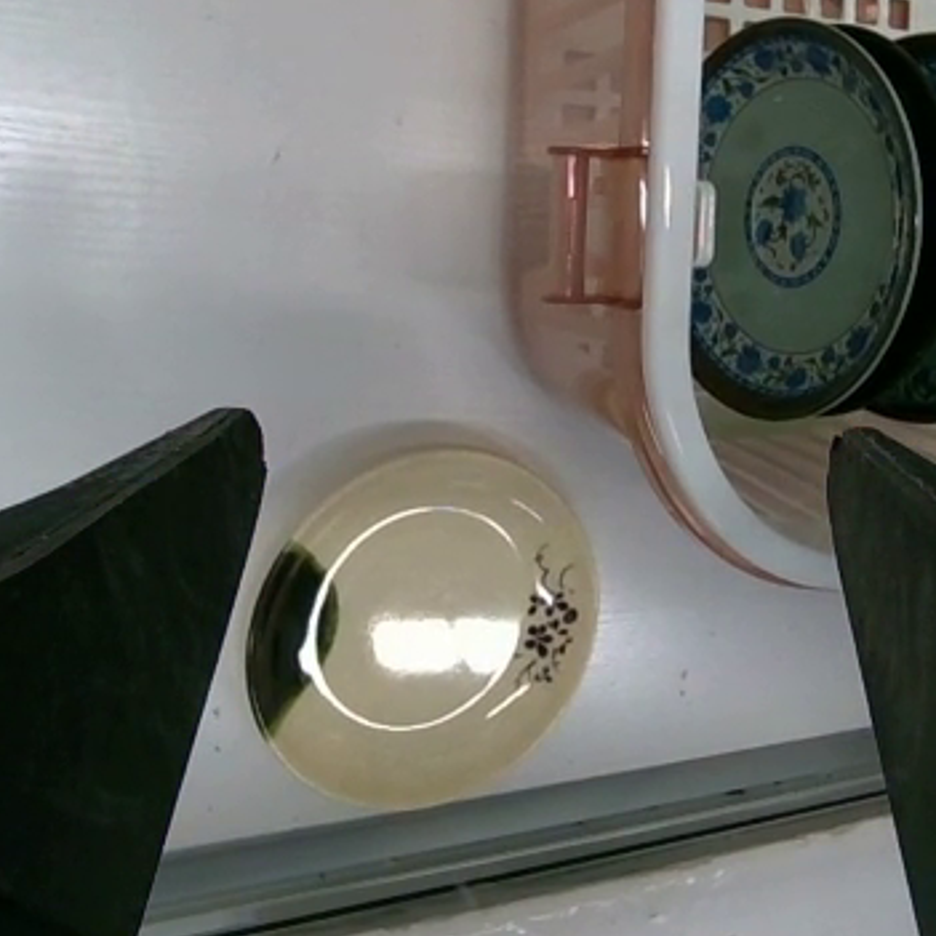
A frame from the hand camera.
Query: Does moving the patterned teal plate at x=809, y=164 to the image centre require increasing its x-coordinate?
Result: no
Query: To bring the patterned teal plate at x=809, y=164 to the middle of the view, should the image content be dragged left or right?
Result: left
